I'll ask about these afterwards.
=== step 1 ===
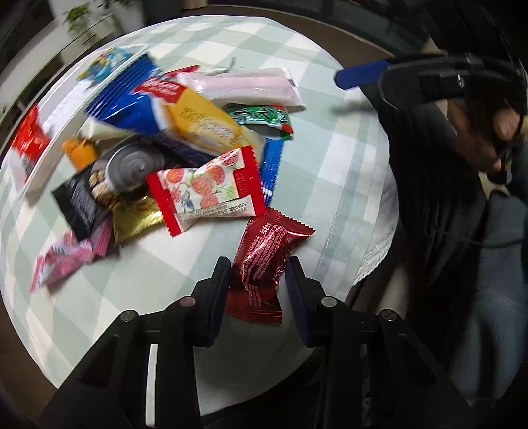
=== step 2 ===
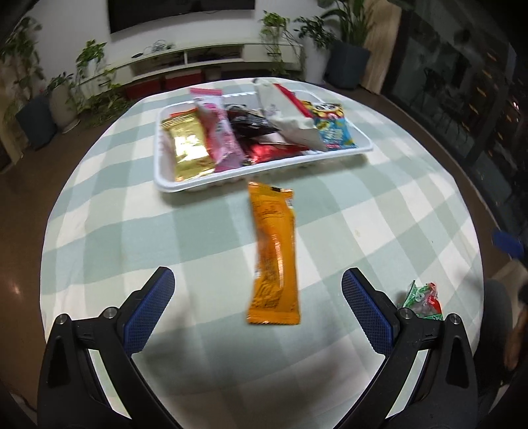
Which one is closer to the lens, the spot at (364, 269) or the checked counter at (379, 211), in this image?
The spot at (364, 269).
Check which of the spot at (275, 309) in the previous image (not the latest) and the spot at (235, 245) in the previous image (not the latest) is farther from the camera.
The spot at (235, 245) in the previous image (not the latest).
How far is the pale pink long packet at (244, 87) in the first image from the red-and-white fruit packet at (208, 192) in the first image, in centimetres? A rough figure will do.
9 cm.
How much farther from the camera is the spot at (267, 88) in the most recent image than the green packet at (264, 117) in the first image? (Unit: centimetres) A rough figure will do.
11 cm.
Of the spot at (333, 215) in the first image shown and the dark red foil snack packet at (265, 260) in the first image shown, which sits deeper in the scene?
The spot at (333, 215) in the first image shown.
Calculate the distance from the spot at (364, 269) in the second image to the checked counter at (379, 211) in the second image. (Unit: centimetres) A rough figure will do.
8 cm.
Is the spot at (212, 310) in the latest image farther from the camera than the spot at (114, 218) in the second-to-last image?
Yes.
